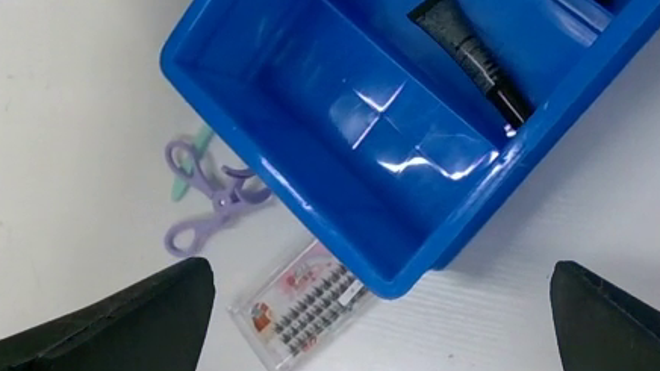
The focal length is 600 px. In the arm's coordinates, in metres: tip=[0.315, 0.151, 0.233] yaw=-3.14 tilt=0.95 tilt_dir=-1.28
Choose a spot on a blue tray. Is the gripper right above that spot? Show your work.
Blue tray: pixel (295, 52)
Spot straight below the gripper: (530, 237)
Offset right in the picture ≈ -0.153 m
Offset up in the picture ≈ 0.120 m
Picture right, in the arm's axes = (cos(yaw), sin(yaw)) = (cos(-3.14), sin(-3.14)) = (-1.000, -0.002)
Picture up, in the arm's axes = (-sin(yaw), cos(yaw)) = (0.002, -1.000)
Move = offset right · picture right + offset up · picture up = -0.153 · (-1.000, -0.002) + 0.120 · (0.002, -1.000) = (0.153, -0.120) m
Target = tip + move = (0.315, 0.151) + (0.153, -0.120) = (0.468, 0.031) m
Distance to move = √(0.153² + (-0.120)²) = 0.194 m
Lined up (within 0.02 m)? 0.194 ≥ 0.02, so no
